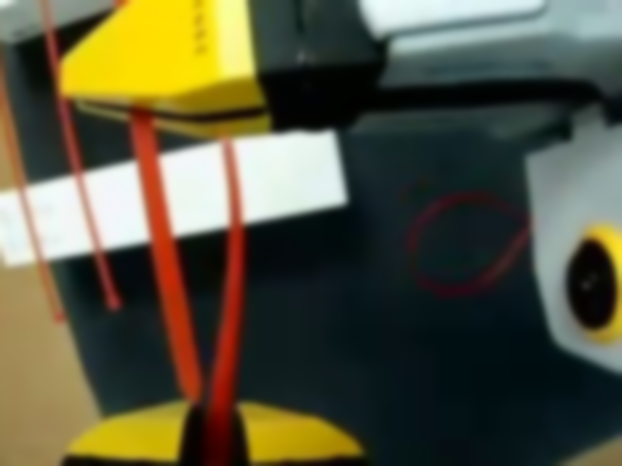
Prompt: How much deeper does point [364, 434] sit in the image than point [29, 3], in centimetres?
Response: 20.2 cm

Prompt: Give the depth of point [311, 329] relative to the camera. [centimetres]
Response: 49.6 cm

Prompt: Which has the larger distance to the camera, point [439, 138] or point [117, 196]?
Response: point [439, 138]

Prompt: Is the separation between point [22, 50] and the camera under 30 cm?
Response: no

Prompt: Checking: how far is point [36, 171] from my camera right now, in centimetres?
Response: 44.3 cm

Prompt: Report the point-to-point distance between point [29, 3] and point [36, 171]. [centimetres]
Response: 18.3 cm

